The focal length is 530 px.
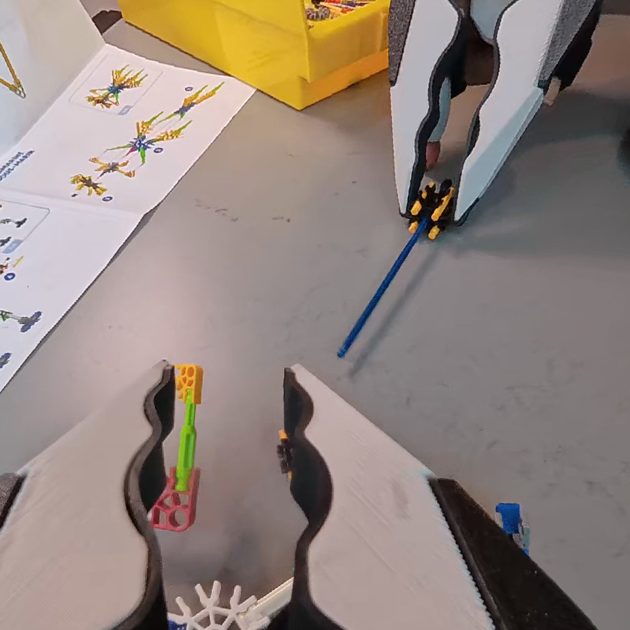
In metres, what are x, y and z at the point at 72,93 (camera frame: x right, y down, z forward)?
(-0.198, -0.170, 0.443)

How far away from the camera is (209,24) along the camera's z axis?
454 millimetres

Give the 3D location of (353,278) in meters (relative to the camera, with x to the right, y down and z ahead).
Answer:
(0.017, -0.015, 0.297)

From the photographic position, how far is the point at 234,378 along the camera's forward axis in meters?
0.245

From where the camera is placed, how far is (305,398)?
0.392 ft

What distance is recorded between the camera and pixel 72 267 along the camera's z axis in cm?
30.4

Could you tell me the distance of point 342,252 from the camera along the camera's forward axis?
0.311m

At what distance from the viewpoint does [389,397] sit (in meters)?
0.239

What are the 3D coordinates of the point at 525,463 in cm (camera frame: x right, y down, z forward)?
(8.2, 6.2, 21.6)

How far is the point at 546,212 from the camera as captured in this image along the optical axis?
0.335m

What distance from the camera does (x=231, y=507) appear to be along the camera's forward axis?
197 millimetres

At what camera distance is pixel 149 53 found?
51.0 centimetres
